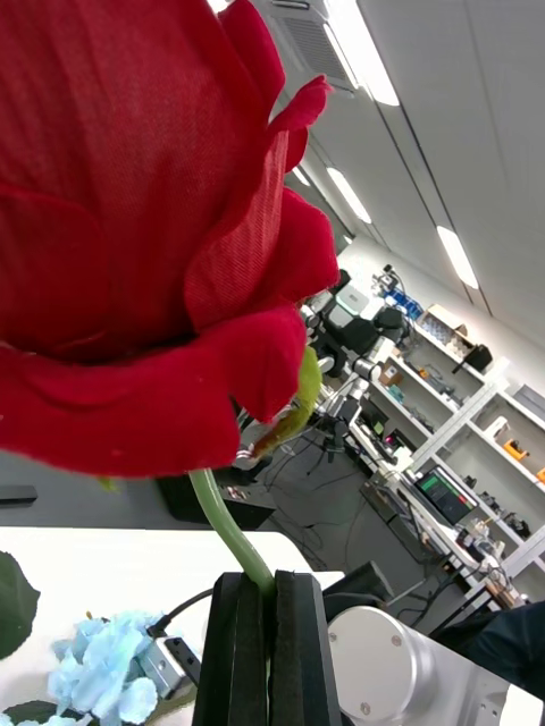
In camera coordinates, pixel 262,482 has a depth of 304.6 cm.
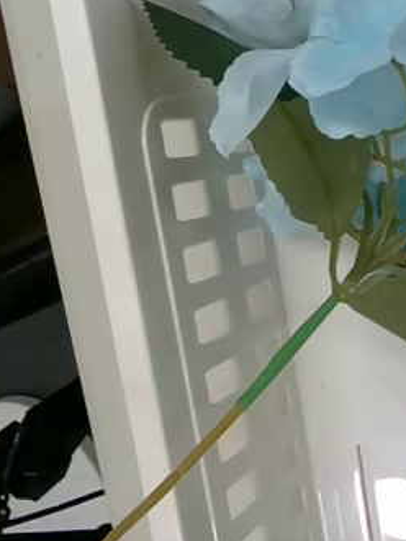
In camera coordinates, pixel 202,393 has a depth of 25.5 cm.
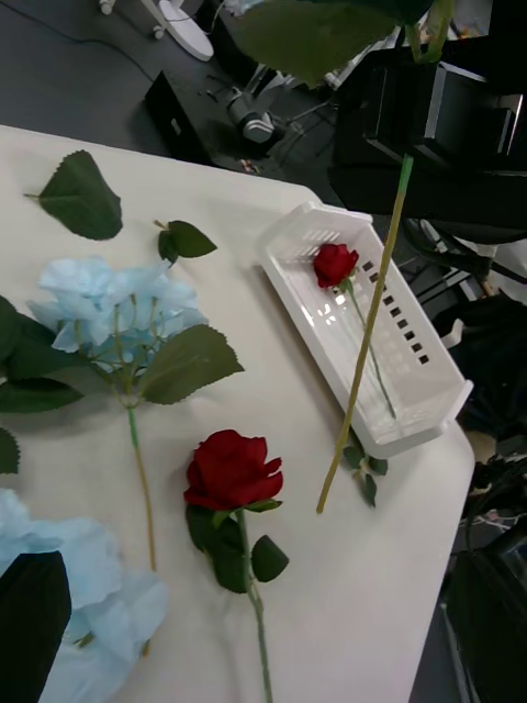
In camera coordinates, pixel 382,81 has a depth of 16.3 cm.
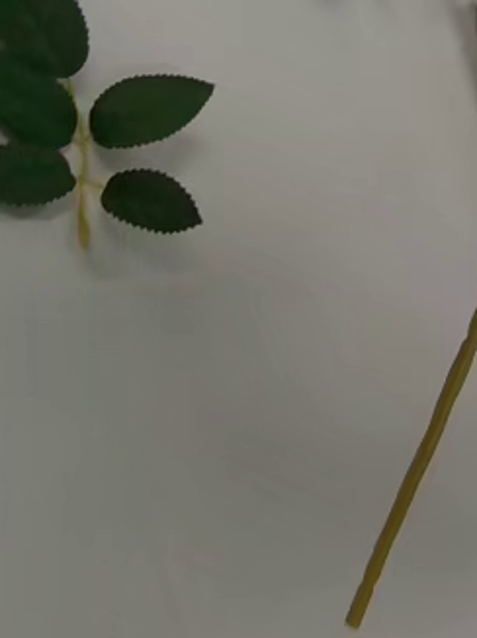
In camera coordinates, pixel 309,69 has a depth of 47.0 cm.
